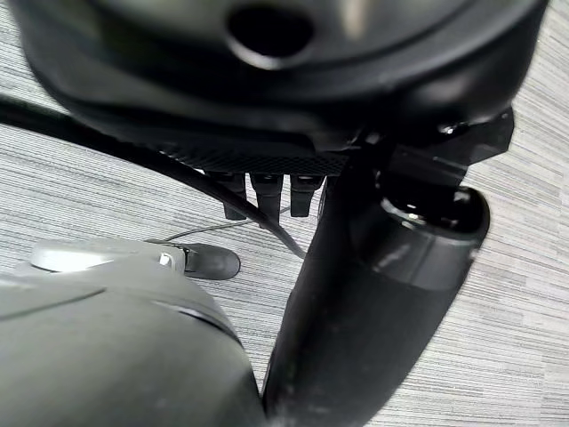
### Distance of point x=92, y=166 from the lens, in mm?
About 528 mm.

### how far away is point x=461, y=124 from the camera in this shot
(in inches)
About 2.4 in.

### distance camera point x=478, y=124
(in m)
About 0.061 m.

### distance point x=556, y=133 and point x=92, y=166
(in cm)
About 117.4 cm.

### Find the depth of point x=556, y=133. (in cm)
About 76.3 cm.

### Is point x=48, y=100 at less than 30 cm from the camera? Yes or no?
No.

